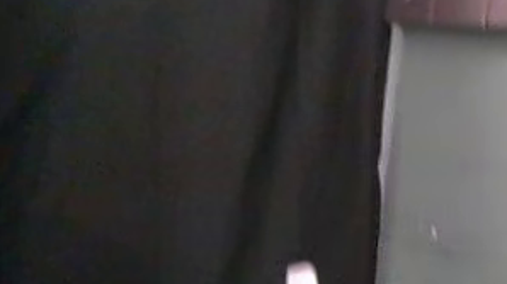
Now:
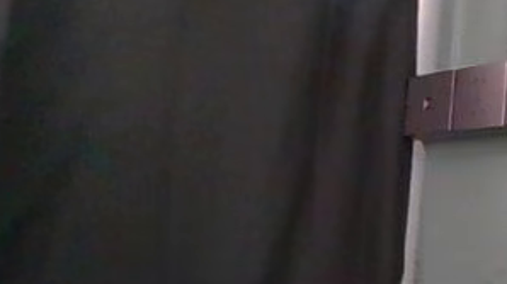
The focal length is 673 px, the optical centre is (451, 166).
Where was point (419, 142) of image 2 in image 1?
[398, 26]
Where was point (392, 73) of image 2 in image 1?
out of view
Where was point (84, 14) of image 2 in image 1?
out of view
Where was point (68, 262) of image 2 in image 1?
[71, 146]
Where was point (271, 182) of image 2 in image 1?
[258, 68]
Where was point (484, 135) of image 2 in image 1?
[463, 30]
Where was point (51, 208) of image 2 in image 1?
[50, 95]
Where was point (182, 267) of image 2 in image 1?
[177, 149]
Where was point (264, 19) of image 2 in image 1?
out of view
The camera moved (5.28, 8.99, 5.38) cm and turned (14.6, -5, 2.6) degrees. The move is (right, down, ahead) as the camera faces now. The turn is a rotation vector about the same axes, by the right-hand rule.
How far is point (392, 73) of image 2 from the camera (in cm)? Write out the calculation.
Match in image 1: out of view, so can't triangulate
Depth ≈ 94.6 cm
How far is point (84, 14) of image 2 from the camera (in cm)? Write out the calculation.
Match in image 1: out of view, so can't triangulate
Depth ≈ 74.0 cm
